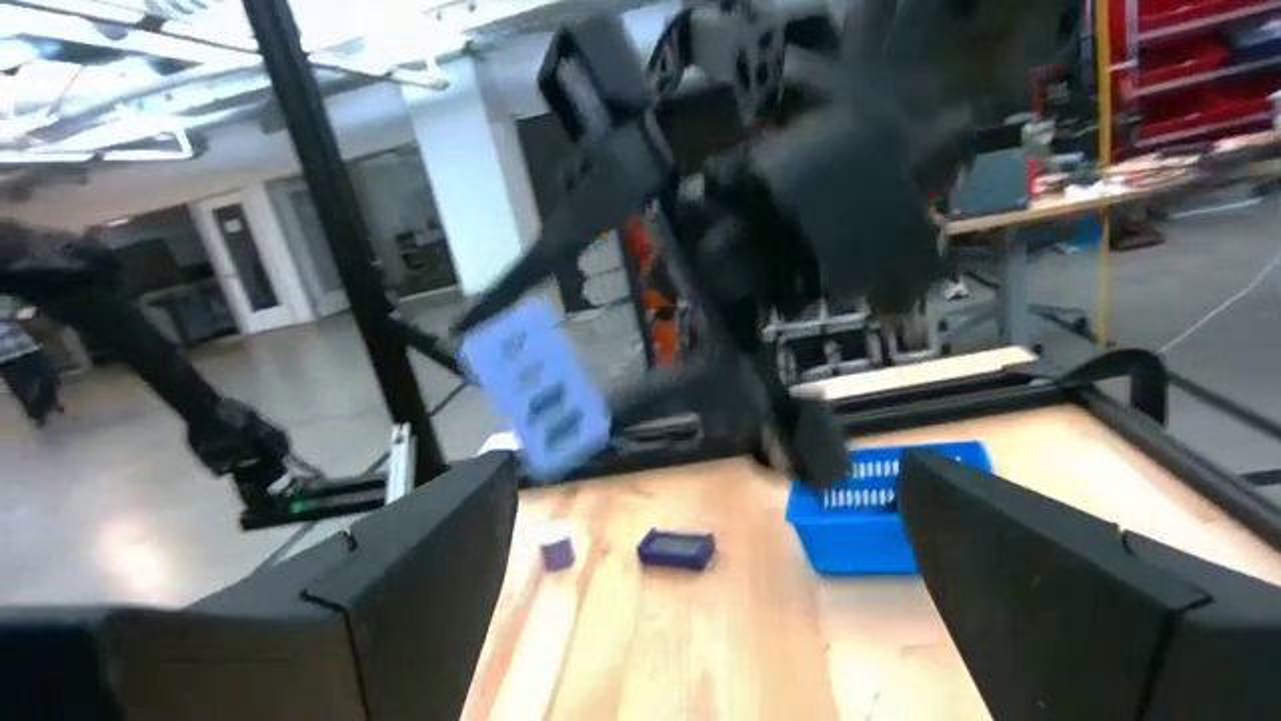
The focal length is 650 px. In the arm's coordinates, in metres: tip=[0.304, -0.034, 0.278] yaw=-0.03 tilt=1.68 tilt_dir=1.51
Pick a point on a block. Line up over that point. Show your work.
Block: pixel (535, 391)
Spot straight below the gripper: below the picture
Error right in the picture ≈ -0.043 m
Error up in the picture ≈ 0.084 m
Picture right, in the arm's axes = (cos(yaw), sin(yaw)) = (cos(-0.03), sin(-0.03)) = (1.000, -0.030)
Picture up, in the arm's axes = (-sin(yaw), cos(yaw)) = (0.030, 1.000)
Move = error right * picture right + error up * picture up = -0.043 * (1.000, -0.030) + 0.084 * (0.030, 1.000) = (-0.040, 0.085) m
New position = tip + move = (0.304, -0.034) + (-0.040, 0.085) = (0.264, 0.051) m
Distance to move = sqrt((-0.040)^2 + 0.085^2) = 0.094 m
Already lined up (within 0.02 m)? 0.094 >= 0.02, so no
